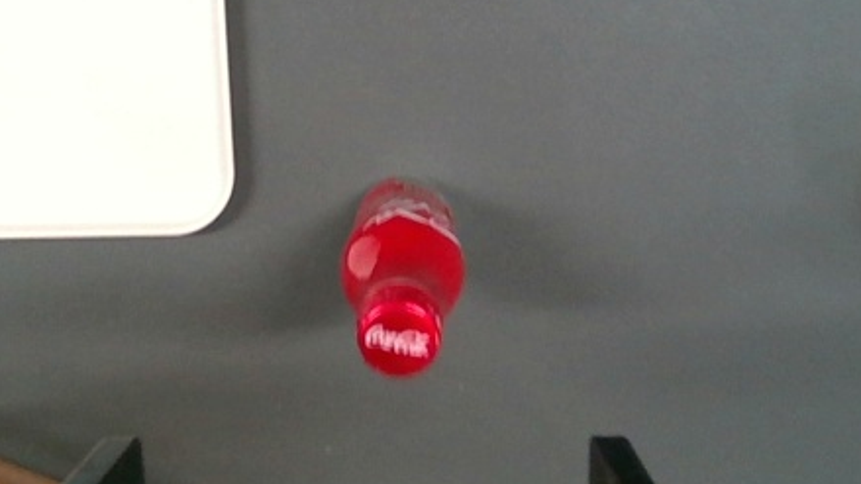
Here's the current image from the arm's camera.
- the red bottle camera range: 27.6 centimetres.
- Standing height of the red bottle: 18.3 centimetres.
